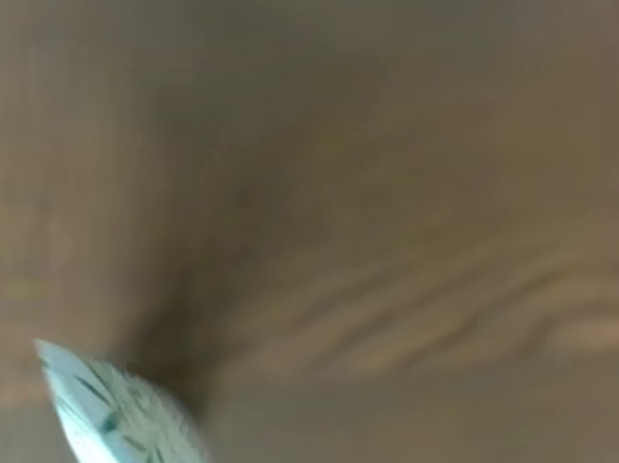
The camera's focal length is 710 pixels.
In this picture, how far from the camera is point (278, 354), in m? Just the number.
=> 0.356
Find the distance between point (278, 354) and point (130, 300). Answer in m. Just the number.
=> 0.079
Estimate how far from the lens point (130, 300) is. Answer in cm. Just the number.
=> 34.4
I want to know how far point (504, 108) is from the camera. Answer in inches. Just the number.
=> 16.5
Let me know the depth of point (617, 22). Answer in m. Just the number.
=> 0.450
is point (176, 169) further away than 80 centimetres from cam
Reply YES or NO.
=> NO
